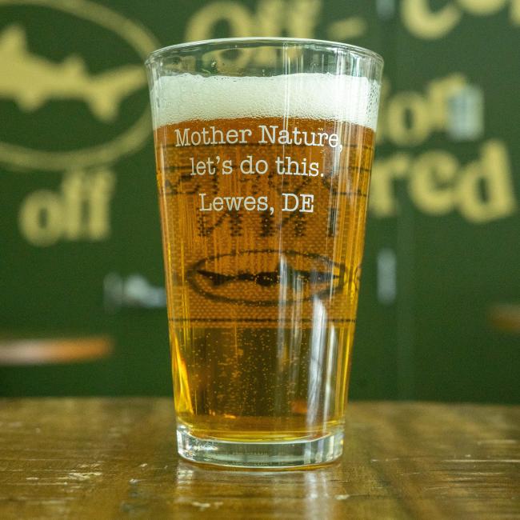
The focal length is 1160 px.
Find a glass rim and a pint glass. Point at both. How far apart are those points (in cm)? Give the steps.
Glass rim: at (268, 41), depth ≈ 41.5 cm
Pint glass: at (262, 239), depth ≈ 41.8 cm
Difference in the image plane ≈ 7.1 cm
Depth difference = 41.8 − 41.5 = 0.3 cm
Straight-line distance = √(difference in the image plane² + depth difference²) = √(7.1² + 0.3²) = 7.1 cm
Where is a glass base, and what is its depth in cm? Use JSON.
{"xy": [260, 450], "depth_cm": 41.0}
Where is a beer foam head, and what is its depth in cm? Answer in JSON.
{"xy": [266, 98], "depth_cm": 41.9}
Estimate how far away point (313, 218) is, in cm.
42.1
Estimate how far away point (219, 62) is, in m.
0.428
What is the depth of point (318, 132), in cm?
42.1
